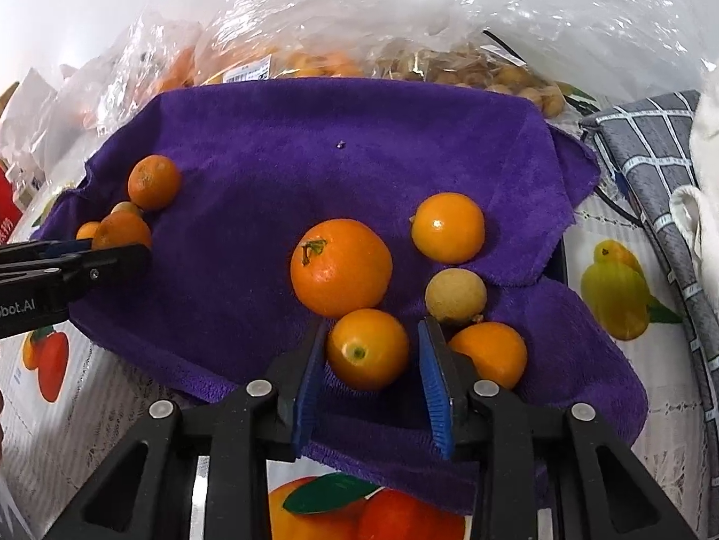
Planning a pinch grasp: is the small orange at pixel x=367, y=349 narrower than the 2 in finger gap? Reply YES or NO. YES
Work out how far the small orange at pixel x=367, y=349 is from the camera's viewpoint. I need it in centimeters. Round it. I'd estimate 10 cm.
